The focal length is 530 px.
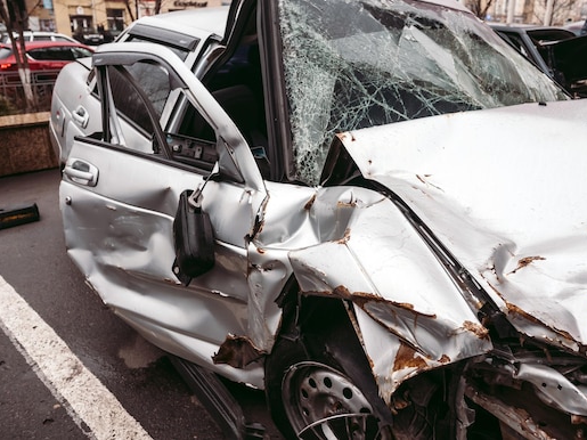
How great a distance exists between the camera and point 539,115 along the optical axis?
6.83 ft

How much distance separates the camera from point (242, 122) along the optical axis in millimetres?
2744

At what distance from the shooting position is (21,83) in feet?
23.7

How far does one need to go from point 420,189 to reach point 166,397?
1.68 meters

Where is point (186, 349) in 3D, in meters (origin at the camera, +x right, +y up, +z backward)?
(-0.47, -0.57, -2.33)

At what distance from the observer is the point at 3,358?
2.92 metres

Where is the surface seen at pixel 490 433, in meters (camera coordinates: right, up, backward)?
(0.58, -0.62, -1.51)

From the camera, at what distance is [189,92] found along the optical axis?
2054mm

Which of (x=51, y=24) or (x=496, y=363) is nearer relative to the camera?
(x=496, y=363)

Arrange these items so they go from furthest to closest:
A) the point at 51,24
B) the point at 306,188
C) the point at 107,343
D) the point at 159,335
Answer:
the point at 51,24, the point at 107,343, the point at 159,335, the point at 306,188

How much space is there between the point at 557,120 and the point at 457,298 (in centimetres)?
109

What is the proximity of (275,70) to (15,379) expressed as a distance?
2.06 m

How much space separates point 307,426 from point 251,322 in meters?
0.43

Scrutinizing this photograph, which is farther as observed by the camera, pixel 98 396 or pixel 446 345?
pixel 98 396

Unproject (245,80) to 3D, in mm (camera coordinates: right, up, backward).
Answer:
(-279, 816, -3089)

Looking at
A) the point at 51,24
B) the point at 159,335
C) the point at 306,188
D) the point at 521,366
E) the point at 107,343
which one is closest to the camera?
the point at 521,366

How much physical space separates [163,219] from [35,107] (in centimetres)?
589

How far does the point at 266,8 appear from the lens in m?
2.19

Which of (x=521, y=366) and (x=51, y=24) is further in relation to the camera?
(x=51, y=24)

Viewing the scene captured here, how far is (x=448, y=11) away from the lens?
285cm

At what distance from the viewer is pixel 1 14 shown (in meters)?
7.48

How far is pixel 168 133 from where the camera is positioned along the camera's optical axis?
2.57 m

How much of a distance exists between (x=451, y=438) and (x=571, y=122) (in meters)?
1.31
